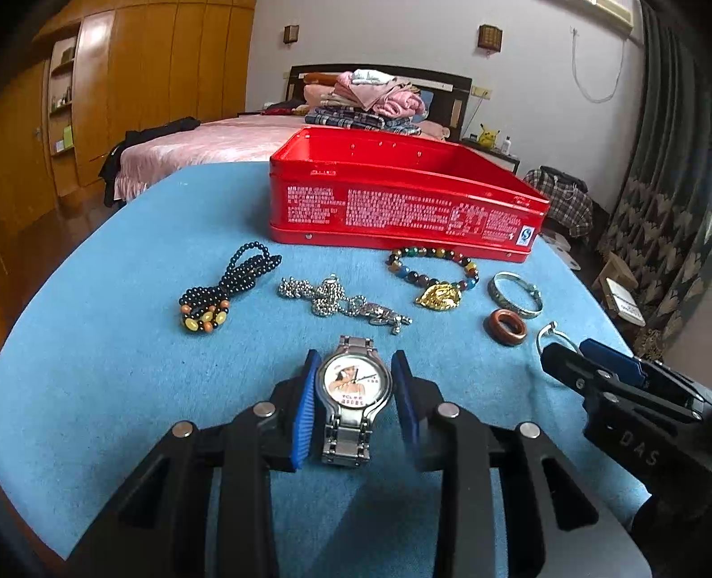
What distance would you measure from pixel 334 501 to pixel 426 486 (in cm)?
3.6

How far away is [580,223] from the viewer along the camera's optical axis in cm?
153.3

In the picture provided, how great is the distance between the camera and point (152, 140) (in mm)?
1109

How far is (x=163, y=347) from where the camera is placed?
0.120 metres

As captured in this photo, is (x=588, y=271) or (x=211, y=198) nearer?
(x=211, y=198)

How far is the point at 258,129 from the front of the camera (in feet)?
3.443

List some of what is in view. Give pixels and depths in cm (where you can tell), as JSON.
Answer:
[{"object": "coloured bead bracelet", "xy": [433, 278]}, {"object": "steel watch", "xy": [352, 393], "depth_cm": 9.6}, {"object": "silver chain", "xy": [336, 301]}, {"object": "open red tin", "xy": [399, 195], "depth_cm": 18.9}, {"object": "black bead necklace", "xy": [229, 285]}]

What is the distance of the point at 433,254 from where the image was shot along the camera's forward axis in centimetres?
21.5

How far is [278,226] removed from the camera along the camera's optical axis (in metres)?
0.201

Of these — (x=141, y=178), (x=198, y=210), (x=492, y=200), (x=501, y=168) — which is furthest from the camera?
(x=141, y=178)

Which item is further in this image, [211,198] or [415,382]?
[211,198]

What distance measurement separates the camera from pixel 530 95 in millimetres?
1456

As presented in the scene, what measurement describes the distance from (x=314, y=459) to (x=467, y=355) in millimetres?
97

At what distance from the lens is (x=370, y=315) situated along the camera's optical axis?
0.158 meters

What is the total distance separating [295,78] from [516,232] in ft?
10.567

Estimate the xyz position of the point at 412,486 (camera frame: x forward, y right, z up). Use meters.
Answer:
(0.086, 0.022, -0.077)

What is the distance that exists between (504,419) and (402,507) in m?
0.066

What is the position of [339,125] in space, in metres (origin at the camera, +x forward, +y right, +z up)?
(1.268, -0.087, 0.861)
